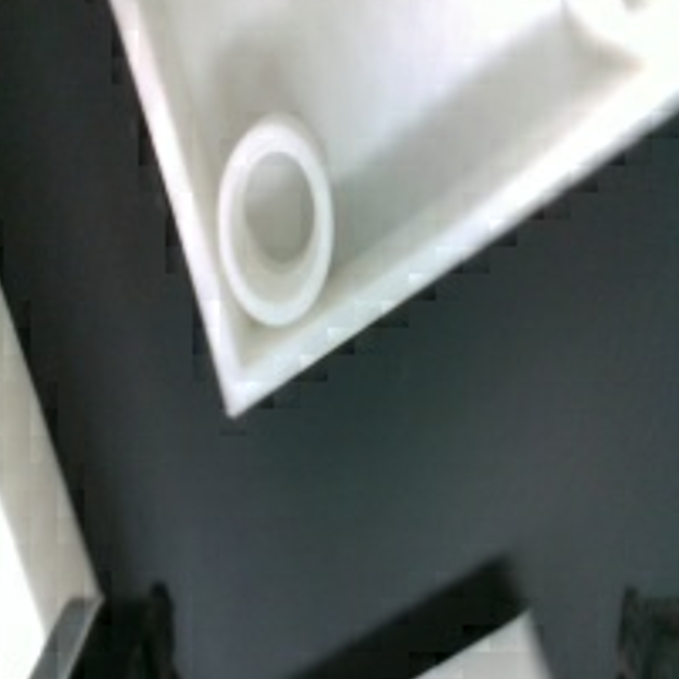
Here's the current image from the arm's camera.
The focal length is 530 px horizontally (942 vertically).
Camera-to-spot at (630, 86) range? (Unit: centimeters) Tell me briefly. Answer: Depth: 14.9 cm.
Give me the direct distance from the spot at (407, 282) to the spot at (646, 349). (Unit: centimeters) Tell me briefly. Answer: About 10.2 cm.
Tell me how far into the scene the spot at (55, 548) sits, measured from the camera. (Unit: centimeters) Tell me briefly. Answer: It's roughly 17.6 cm from the lens.
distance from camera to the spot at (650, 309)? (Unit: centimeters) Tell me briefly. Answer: I'd estimate 18.9 cm.
